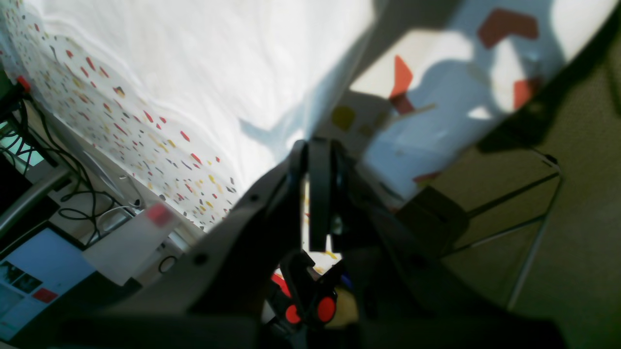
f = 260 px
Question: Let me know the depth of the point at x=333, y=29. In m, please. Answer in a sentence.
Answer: Measured from the camera, the point at x=333, y=29 is 0.089 metres away.

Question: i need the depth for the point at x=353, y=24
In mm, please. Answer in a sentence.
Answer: The estimated depth of the point at x=353, y=24 from the camera is 84 millimetres.

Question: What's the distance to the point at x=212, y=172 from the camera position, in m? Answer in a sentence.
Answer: Seen from the camera, the point at x=212, y=172 lies at a depth of 0.241 metres.

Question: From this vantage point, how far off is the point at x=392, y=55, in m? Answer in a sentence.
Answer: From where the picture was taken, the point at x=392, y=55 is about 0.083 metres away.

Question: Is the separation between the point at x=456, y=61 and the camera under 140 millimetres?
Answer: Yes.

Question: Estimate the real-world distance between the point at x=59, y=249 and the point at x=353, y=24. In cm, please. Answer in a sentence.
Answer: A string stretched from the point at x=59, y=249 to the point at x=353, y=24 would measure 101.0 centimetres.

